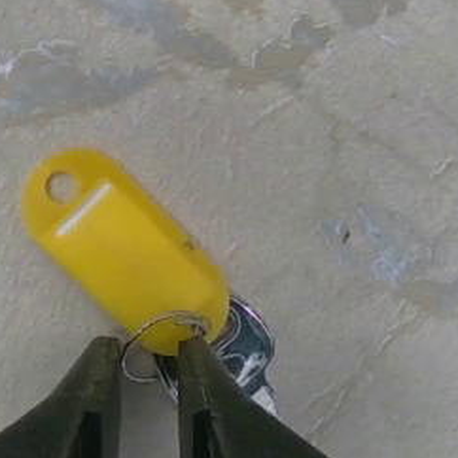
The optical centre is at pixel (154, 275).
Estimate where the yellow-tagged key is relative to the camera in 3D, returning x, y, z in cm with axes x right, y forward, z up.
(-1.2, 14.2, 1.2)
